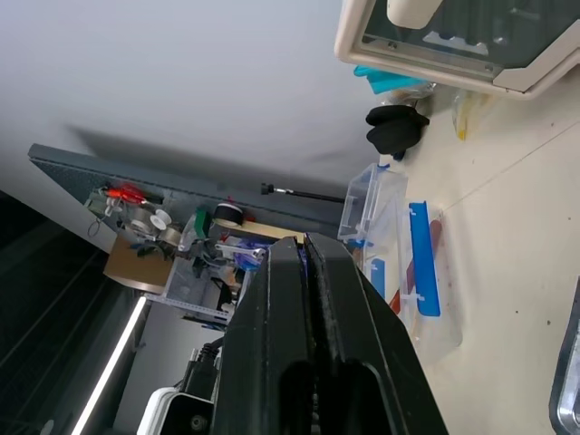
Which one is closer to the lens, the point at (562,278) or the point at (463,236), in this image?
the point at (562,278)
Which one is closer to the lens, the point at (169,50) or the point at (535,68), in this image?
the point at (535,68)
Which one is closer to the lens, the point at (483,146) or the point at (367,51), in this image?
the point at (367,51)
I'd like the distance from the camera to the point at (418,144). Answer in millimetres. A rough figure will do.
630 mm
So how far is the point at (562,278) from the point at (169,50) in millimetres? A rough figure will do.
892 mm
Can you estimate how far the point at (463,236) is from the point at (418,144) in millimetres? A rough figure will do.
273 mm
